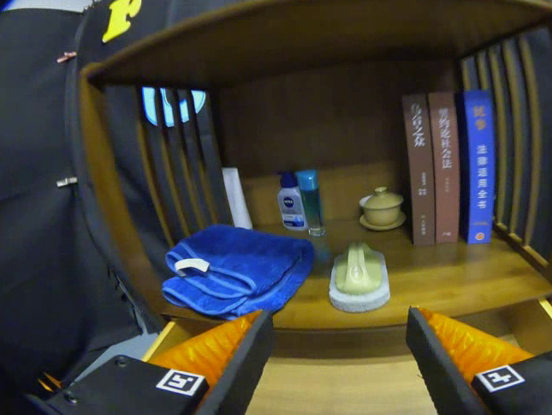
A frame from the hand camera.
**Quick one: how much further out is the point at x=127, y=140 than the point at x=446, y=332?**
906 millimetres

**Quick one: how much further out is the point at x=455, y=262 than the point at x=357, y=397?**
64 millimetres

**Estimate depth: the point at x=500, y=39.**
226 millimetres

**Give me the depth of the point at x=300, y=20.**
232 millimetres

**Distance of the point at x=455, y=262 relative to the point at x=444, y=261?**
17 millimetres

